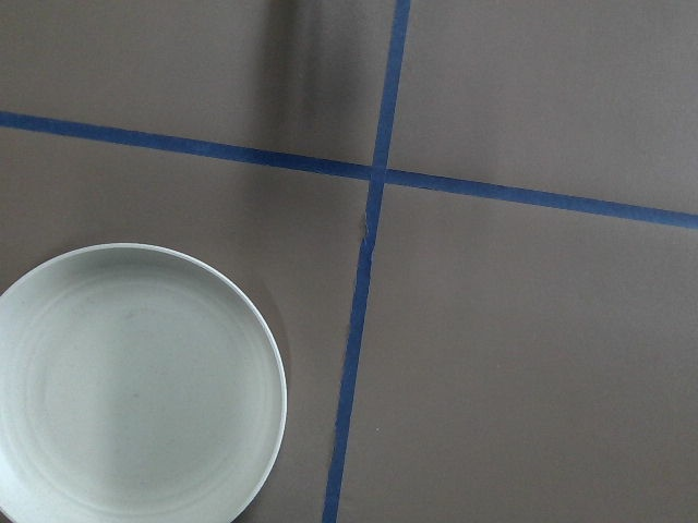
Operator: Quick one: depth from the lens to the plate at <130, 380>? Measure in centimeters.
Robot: 34.7 centimeters
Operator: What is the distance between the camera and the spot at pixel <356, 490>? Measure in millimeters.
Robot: 359 millimeters
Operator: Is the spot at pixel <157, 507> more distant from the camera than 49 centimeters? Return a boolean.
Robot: false
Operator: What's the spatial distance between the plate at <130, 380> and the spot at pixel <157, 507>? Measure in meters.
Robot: 0.089 meters
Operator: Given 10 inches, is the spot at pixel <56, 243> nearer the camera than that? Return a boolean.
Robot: false
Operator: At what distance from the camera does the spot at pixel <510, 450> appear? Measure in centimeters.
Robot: 36.4 centimeters
